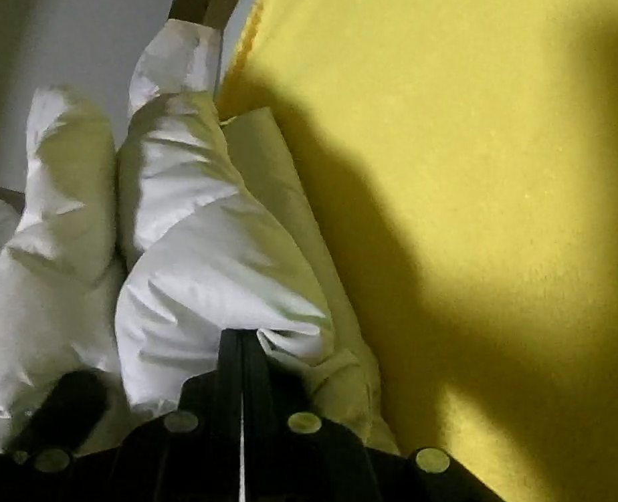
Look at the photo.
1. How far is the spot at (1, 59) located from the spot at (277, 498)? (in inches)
74 in.
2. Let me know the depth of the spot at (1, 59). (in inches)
48 in.
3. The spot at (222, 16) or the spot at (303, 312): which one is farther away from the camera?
The spot at (222, 16).
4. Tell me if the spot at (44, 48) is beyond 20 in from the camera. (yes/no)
Yes.
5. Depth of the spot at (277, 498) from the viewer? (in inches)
3 in.
